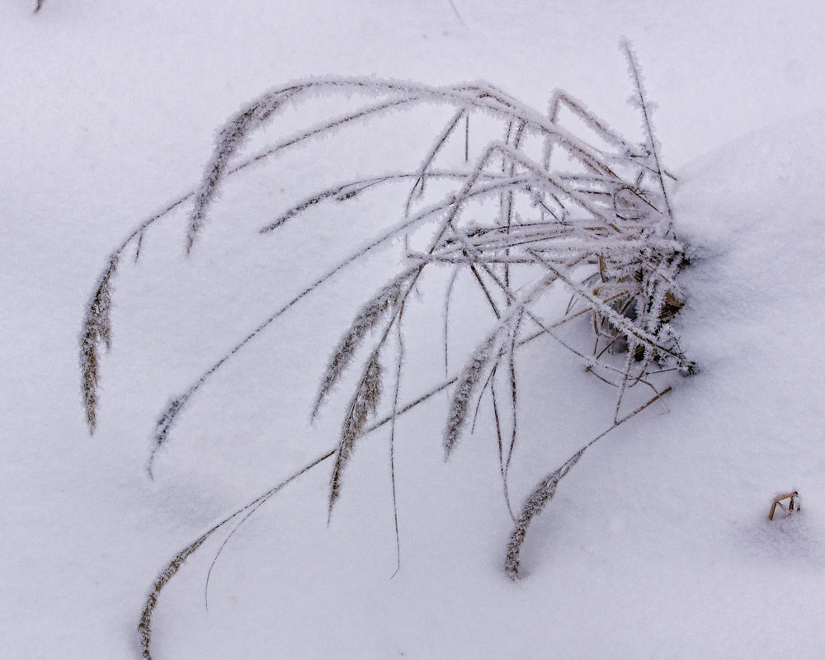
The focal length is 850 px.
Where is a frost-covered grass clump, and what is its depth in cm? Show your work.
Location: (481, 238)
Edges: (85, 345), (671, 225)
Span in the image = √((671 - 85)² + (345 - 225)²) = 598 px
Real span ≈ 58.8 cm
Distance from the camera = focal length × real span / span in the image = 850 × 58.8 / 598 = 83.6 cm
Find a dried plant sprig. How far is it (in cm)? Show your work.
Location: (550, 491)
Edges: (504, 570), (669, 387)
Span in the image = √((669 - 504)² + (570 - 387)²) = 246 px
Real span ≈ 23.7 cm
Distance from the camera = focal length × real span / span in the image = 850 × 23.7 / 246 = 81.9 cm
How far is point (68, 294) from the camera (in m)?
0.984
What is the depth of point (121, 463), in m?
0.928
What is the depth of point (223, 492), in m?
0.926
